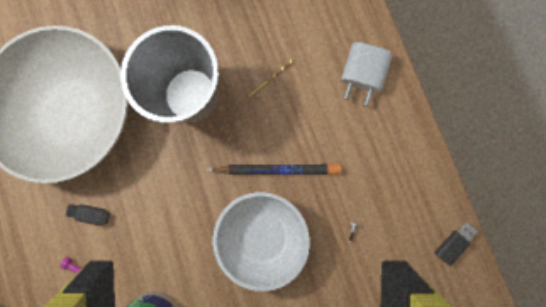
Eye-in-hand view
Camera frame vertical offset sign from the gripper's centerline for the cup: up
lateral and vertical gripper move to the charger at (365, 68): right by 106 millimeters, up by 98 millimeters
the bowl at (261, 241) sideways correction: right by 14 millimeters
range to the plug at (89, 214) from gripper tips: 264 millimeters
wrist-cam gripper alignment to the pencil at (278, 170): right by 30 millimeters, up by 6 millimeters
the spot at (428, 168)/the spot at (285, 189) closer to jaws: the spot at (285, 189)
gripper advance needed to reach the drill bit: 240 millimeters
